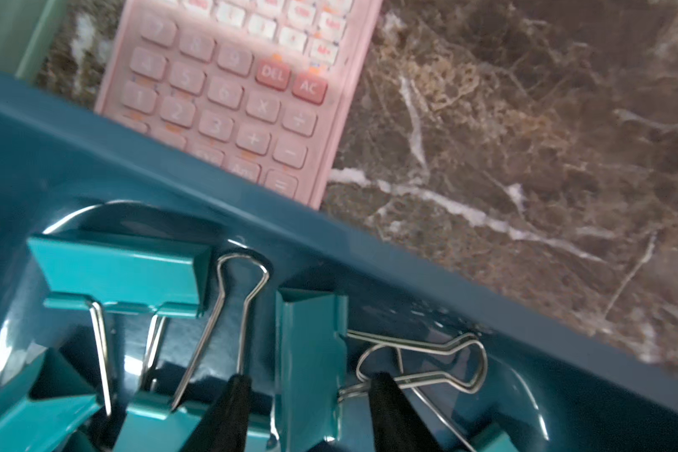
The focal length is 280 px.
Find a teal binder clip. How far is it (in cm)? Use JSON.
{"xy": [35, 410], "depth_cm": 9.2}
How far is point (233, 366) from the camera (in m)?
0.111
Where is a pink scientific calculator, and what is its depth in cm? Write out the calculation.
Location: (234, 68)
Opposite edges: (120, 21), (353, 92)
Size in the image = sqrt((353 - 120)**2 + (92 - 21)**2) = 244 px
Actual size ~ 8.0 cm
Distance = focal length * actual size / size in the image = 280 * 8.0 / 244 = 9.2 cm
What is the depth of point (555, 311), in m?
0.120
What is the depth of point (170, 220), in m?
0.106
